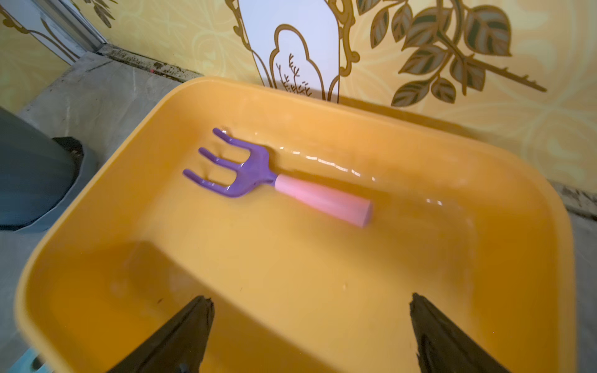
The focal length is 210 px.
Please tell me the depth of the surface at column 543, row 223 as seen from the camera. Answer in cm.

Around 13.5 centimeters.

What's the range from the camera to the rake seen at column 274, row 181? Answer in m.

Looks like 0.230 meters.

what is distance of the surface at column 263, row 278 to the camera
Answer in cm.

It's roughly 20.2 centimeters from the lens.

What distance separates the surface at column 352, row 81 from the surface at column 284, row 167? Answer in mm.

Close to 120 millimeters.

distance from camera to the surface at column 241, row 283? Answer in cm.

The surface at column 241, row 283 sits about 20.4 centimeters away.

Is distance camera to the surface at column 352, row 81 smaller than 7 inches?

nope

